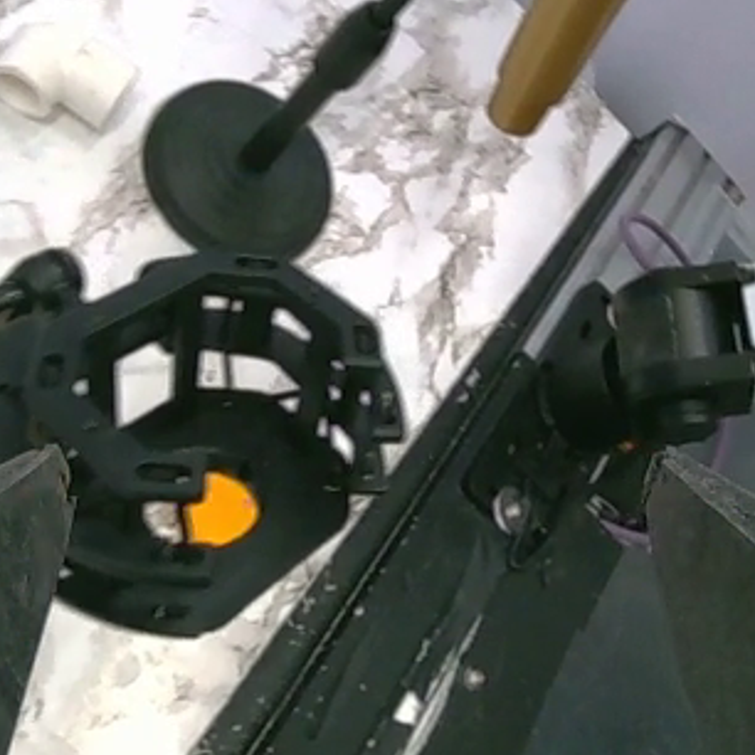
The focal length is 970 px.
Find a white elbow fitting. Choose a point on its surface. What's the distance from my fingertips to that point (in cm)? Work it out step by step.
Where the fingertips would meet: pixel (355, 479), depth ~ 14.9 cm
White elbow fitting: pixel (62, 67), depth ~ 46.3 cm
Forward = object depth - fingertip depth = 46.3 - 14.9 = 31.4 cm
Right of the fingertips ~ -15.4 cm
Down from the fingertips ~ -15.8 cm
Distance = sqrt(forward**2 + right**2 + down**2) = sqrt(31.4**2 + (-15.4)**2 + (-15.8)**2) = 38.4 cm
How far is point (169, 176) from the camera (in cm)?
49.9
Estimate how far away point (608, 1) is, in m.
0.352
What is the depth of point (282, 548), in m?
0.252
